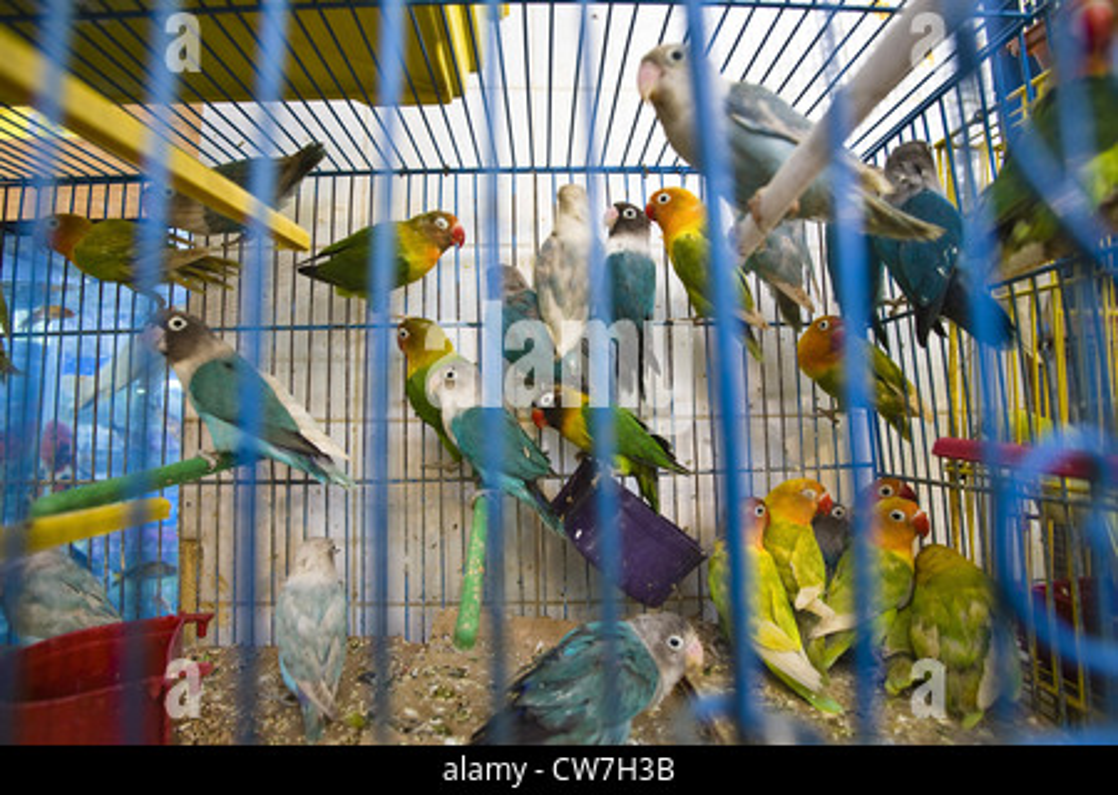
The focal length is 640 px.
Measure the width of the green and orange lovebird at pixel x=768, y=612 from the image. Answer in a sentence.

Edge to edge, the green and orange lovebird at pixel x=768, y=612 spans 1.7 inches.

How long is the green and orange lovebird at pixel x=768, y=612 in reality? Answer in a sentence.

The actual length of the green and orange lovebird at pixel x=768, y=612 is close to 5.1 inches.

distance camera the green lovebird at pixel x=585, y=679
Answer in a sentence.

The green lovebird at pixel x=585, y=679 lies at roughly 12.5 inches from the camera.

